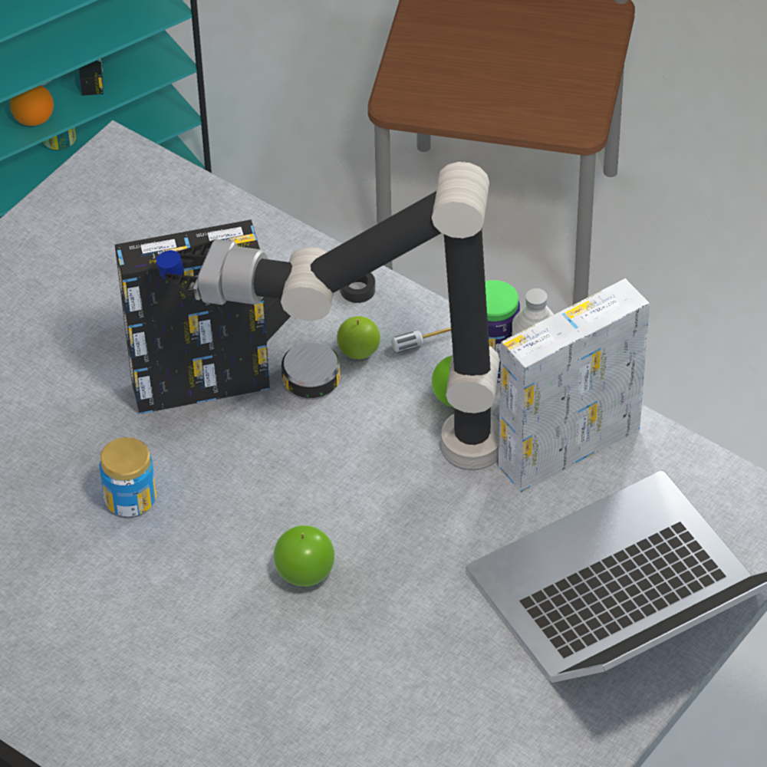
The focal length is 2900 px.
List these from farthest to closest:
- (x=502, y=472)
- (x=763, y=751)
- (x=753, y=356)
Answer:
(x=753, y=356) > (x=763, y=751) > (x=502, y=472)

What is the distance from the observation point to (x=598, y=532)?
400.3 centimetres

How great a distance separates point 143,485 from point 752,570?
84.4cm

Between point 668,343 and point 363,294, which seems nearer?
point 363,294

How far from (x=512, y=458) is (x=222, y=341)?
0.443 m

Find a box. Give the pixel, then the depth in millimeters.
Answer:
(185,330), 4062 millimeters

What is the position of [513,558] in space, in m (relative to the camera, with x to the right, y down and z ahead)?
(0.178, 0.240, 3.976)

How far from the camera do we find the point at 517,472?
404.4 cm

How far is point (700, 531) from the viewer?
400.2cm

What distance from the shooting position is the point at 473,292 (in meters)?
3.843

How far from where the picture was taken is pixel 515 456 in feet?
13.209

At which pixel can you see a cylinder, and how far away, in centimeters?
(169,263), 389.6 centimeters

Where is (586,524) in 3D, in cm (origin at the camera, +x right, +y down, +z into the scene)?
(28.0, 19.5, 401.3)

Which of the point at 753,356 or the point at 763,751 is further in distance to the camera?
the point at 753,356

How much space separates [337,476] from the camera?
4.090 metres

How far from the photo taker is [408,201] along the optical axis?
5754 millimetres

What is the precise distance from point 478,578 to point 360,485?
239 millimetres

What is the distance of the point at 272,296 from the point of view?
12.653ft

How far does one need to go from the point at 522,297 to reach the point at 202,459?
5.187 feet
